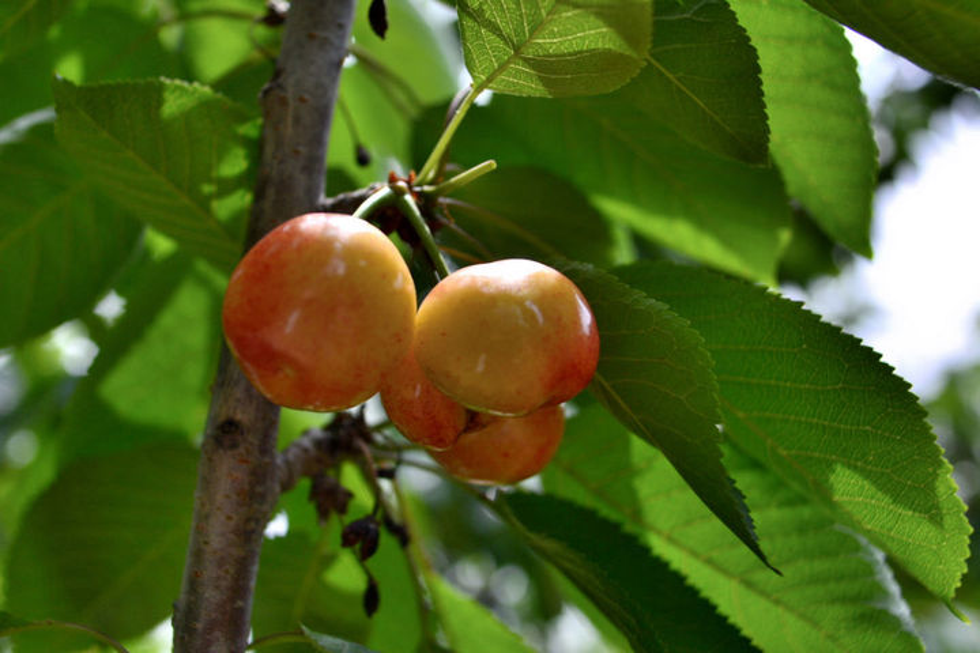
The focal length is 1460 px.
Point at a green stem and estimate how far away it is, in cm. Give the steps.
Pixel: (445, 139)
Endpoints: (422, 182), (474, 89)
Apparent size = √((474 − 422)² + (182 − 89)²) = 107 px
Actual size ≈ 1.4 cm
Depth = focal length × actual size ÷ apparent size = 1460 × 1.4 ÷ 107 = 19.1 cm
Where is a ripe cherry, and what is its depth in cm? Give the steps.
Pixel: (320, 312)
Endpoints: (274, 402), (365, 222)
Apparent size = √((365 − 274)² + (402 − 222)²) = 202 px
Actual size ≈ 2.2 cm
Depth = focal length × actual size ÷ apparent size = 1460 × 2.2 ÷ 202 = 15.9 cm
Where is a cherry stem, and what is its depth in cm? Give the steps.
Pixel: (410, 212)
Endpoints: (377, 189), (448, 275)
Apparent size = √((448 − 377)² + (275 − 189)²) = 112 px
Actual size ≈ 1.4 cm
Depth = focal length × actual size ÷ apparent size = 1460 × 1.4 ÷ 112 = 18.2 cm
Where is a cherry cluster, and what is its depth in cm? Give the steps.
Pixel: (407, 353)
Endpoints: (227, 287), (576, 393)
Apparent size = √((576 − 227)² + (393 − 287)²) = 365 px
Actual size ≈ 4.0 cm
Depth = focal length × actual size ÷ apparent size = 1460 × 4.0 ÷ 365 = 16.0 cm
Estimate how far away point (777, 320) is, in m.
0.196
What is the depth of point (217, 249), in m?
0.217
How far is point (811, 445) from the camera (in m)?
0.194
